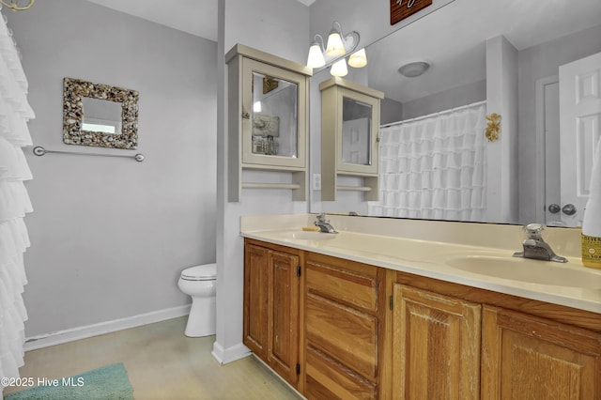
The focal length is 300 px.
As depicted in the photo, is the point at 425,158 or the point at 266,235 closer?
the point at 425,158

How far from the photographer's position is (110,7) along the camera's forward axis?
247cm

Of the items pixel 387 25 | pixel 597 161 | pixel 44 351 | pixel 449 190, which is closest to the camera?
pixel 597 161

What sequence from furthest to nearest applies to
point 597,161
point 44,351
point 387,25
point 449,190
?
point 44,351 → point 387,25 → point 449,190 → point 597,161

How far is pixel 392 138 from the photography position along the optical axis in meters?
1.75

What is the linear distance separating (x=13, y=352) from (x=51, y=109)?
64.7 inches

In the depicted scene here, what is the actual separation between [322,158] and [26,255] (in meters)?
2.24

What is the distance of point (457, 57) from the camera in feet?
4.78

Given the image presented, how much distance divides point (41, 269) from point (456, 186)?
9.22 feet

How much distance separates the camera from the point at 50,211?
7.41ft

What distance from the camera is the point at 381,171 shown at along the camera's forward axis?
5.94 ft

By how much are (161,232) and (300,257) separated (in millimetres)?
1723

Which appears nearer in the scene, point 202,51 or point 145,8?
point 145,8

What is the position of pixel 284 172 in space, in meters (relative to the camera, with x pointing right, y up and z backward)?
(-0.12, 0.21, -2.29)

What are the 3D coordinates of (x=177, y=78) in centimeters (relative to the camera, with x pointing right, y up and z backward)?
(-113, 112, -279)

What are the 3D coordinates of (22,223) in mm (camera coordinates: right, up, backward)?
(-1638, -135, -1792)

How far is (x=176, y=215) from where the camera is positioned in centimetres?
280

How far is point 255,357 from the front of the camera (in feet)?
6.79

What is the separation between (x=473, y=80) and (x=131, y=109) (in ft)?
8.20

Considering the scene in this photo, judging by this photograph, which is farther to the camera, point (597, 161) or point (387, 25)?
point (387, 25)

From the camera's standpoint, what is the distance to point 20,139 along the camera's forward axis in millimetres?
1655

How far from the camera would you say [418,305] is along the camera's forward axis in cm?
101

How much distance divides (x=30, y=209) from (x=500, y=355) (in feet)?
7.83
